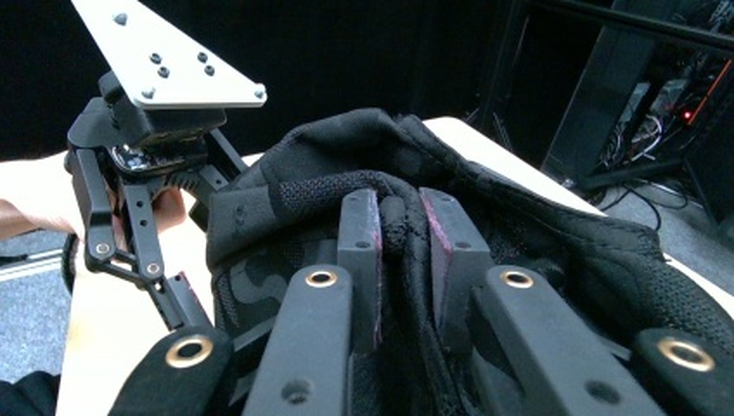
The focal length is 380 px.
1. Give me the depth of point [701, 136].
148.2 cm or so.
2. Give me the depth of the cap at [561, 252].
10.7 cm or so.
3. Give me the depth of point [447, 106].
138.5 cm or so.
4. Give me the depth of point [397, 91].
126.3 cm or so.
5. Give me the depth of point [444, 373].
8.2 cm or so.
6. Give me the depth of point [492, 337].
6.6 cm or so.
